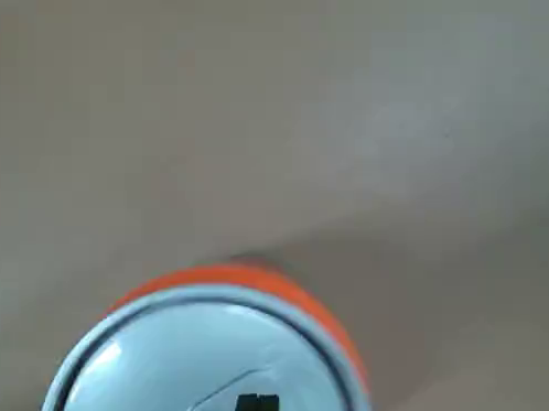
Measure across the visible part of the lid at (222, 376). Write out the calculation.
Actual size ≈ 14.4 cm
Endpoints: (46, 400), (339, 361)
Size in pixels = √((339 − 46)² + (400 − 361)²) = 296 px
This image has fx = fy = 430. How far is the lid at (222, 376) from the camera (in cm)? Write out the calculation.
Distance = focal length × actual size ÷ size in pixels = 430 × 14.4 ÷ 296 = 20.9 cm
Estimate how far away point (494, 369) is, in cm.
42.8
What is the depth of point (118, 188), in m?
0.406
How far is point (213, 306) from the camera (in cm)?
21.0
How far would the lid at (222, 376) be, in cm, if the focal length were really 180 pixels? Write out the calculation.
Distance = focal length × actual size ÷ size in pixels = 180 × 14.4 ÷ 296 = 8.8 cm
